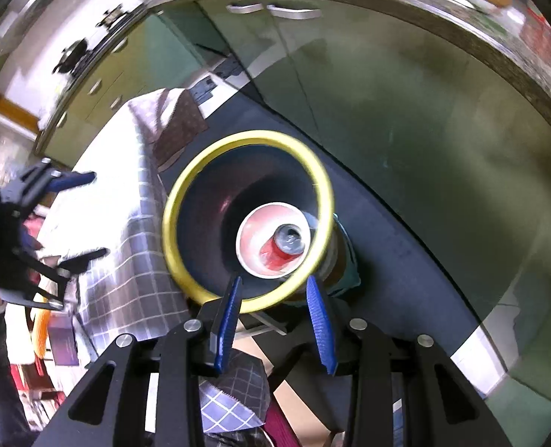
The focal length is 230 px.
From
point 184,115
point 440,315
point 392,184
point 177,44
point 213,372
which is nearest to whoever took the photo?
point 213,372

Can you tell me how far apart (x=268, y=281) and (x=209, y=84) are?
162.3 centimetres

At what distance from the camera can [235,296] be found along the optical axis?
0.100 meters

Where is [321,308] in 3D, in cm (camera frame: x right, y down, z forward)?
(1.9, 3.5, 9.0)

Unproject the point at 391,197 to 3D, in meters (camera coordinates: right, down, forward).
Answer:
(0.372, -0.082, 0.666)

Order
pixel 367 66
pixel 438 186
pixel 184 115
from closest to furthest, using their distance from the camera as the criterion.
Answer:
1. pixel 367 66
2. pixel 438 186
3. pixel 184 115

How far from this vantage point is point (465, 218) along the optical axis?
0.345 m

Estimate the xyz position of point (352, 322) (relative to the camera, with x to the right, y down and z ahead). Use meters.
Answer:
(0.028, 0.037, 0.076)

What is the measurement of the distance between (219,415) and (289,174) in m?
0.349

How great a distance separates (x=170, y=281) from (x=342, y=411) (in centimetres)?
89.9

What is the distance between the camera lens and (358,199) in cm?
88.9

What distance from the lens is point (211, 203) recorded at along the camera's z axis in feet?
1.192

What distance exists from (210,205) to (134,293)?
0.185 metres

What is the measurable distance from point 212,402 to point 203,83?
1.864 metres

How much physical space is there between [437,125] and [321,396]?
3.167 feet

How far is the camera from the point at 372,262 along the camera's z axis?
0.809 m

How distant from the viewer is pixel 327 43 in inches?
12.31

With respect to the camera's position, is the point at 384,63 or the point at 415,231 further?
the point at 415,231

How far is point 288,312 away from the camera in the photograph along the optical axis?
0.867m

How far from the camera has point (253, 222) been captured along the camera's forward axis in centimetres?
42.6

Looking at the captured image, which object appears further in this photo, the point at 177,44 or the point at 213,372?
the point at 177,44

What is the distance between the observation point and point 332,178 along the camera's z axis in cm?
94.9

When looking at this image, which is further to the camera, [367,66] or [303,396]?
[303,396]
